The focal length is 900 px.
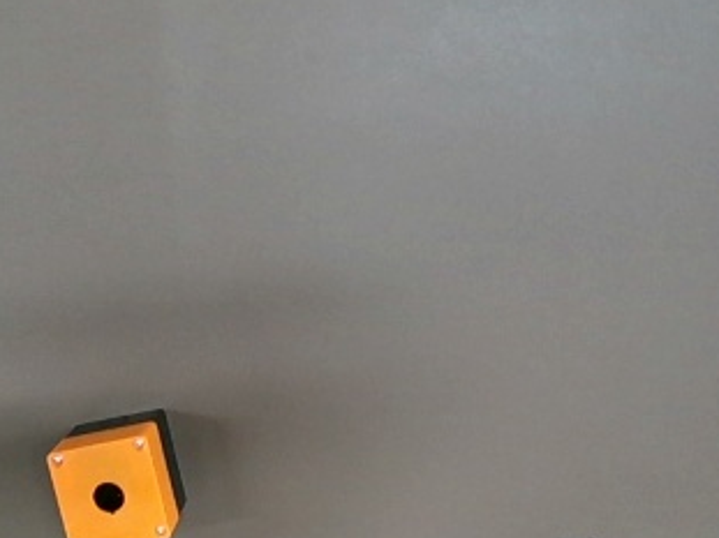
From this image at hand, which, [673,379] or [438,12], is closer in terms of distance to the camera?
[438,12]

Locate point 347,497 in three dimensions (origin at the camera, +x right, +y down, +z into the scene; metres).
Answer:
(-0.009, 0.174, 0.690)

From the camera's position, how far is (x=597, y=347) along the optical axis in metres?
0.67

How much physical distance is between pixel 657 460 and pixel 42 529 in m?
0.47

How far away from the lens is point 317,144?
2.128 feet

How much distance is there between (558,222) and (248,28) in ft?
0.87

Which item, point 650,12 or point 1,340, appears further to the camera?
point 1,340

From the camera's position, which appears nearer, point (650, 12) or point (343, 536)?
point (650, 12)

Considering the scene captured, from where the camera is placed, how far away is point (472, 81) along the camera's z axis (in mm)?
641

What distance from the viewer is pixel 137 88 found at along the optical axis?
0.64 metres

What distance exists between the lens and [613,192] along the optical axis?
65.3cm

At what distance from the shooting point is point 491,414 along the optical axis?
0.68 metres

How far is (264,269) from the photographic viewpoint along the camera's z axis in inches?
26.11

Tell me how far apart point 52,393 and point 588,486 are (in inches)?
16.27

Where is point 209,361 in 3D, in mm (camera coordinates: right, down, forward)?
(-113, 69, 674)

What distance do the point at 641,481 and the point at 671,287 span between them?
151 mm

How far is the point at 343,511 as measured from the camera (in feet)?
2.27

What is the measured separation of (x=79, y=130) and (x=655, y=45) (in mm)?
421

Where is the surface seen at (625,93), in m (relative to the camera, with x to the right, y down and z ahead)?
(0.192, -0.127, 0.641)

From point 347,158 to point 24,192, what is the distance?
24.0 cm

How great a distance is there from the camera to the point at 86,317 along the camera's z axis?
0.67 meters
